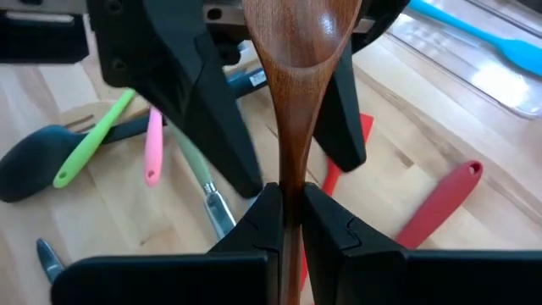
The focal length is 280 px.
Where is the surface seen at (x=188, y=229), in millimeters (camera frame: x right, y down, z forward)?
(-74, 72, 253)

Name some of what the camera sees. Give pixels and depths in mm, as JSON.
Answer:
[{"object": "wooden spoon", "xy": [292, 93], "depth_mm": 89}, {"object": "red spatula", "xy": [440, 203], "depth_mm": 238}]

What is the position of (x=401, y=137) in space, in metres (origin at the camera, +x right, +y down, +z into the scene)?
(0.135, -0.014, 0.279)

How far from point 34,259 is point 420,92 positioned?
1.368 feet

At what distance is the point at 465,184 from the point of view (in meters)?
0.242

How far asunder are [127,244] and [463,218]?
0.304 meters

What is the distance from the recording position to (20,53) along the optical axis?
107 mm

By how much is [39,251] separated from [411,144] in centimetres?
36.8

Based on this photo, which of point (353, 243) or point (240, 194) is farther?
point (240, 194)

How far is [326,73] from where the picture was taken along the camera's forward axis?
0.292 feet

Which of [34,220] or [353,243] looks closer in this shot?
[353,243]

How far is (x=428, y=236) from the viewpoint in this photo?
23.8 cm

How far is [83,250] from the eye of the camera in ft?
0.820

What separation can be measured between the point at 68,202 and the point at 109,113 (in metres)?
0.097

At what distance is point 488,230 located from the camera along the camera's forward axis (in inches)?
9.34

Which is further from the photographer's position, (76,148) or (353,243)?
(76,148)

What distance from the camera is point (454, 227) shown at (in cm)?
24.0

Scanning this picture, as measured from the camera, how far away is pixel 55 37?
4.45 inches
